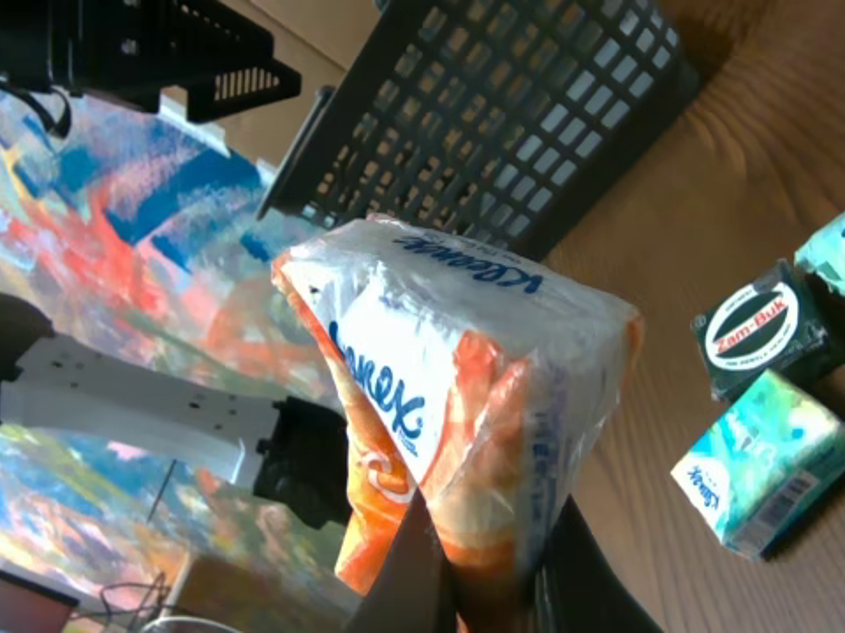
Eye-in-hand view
With the gripper opened to 0.1 meters, will the green packet at [778, 447] fit between the fingers? Return a boolean.
true
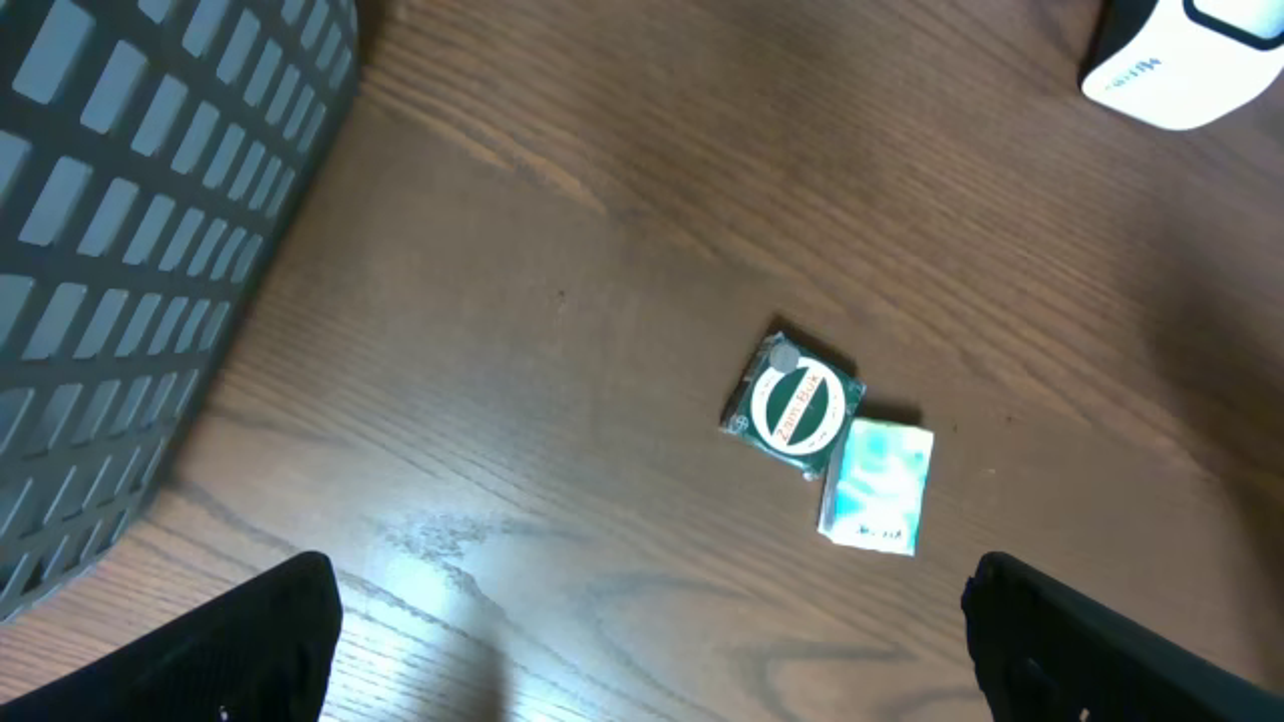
With the gripper opened to 0.09 meters, will the teal packet at [871, 508] fit between the fingers? Return a boolean.
true
